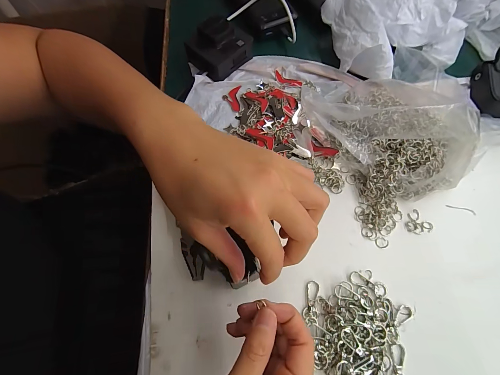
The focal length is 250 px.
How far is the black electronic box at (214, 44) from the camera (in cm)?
37.4
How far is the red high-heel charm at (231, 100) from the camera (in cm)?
36.8
